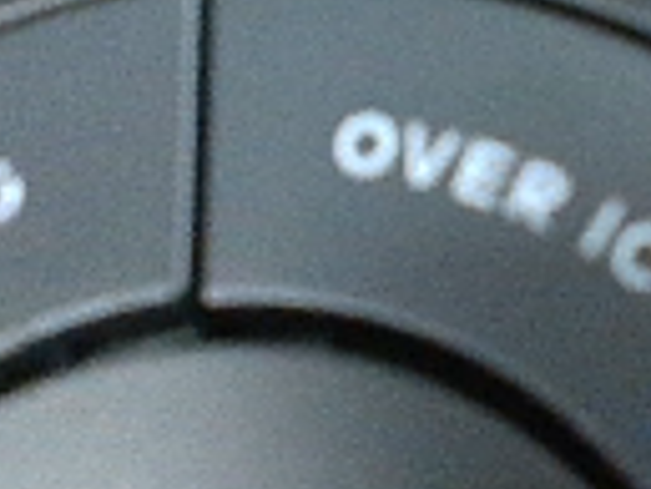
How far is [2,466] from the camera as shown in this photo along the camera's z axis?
0.190 ft

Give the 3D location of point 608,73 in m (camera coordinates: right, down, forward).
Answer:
(0.010, -0.006, 0.054)

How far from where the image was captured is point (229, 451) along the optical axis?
5.5 centimetres

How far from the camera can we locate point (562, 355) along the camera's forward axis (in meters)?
0.052

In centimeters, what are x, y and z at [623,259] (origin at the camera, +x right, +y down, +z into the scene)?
(1.0, 0.1, 5.2)

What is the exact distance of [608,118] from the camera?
54 mm

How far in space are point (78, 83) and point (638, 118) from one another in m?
0.022

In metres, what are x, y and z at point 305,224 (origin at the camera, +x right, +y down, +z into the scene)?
(-0.001, -0.001, 0.056)

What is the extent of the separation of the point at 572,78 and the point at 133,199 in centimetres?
1.7

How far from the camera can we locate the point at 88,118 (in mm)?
60

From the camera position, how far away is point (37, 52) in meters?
0.062

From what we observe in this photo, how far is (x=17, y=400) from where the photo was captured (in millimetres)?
58

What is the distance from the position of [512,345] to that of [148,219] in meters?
0.015

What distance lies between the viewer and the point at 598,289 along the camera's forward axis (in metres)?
0.052

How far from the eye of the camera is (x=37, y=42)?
62mm
